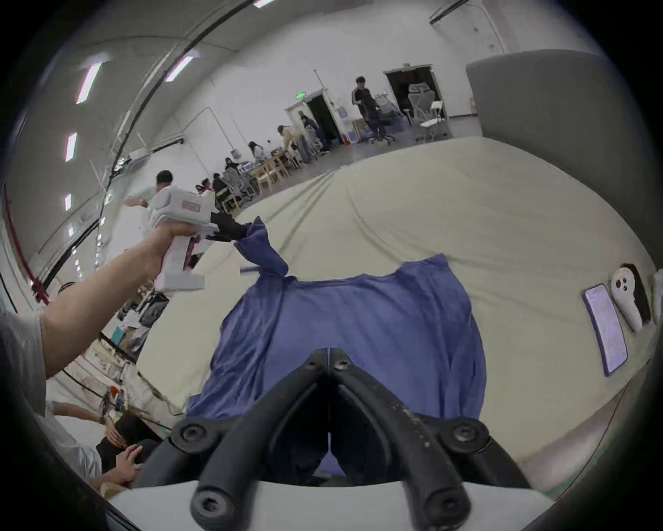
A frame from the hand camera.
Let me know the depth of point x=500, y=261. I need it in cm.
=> 28.3 cm
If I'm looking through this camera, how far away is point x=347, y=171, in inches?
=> 42.8 in
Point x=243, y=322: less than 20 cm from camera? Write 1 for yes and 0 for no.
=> 0
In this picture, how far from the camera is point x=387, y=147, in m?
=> 3.551 m
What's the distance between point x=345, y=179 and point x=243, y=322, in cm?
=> 86.2 cm
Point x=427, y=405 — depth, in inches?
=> 7.6 in
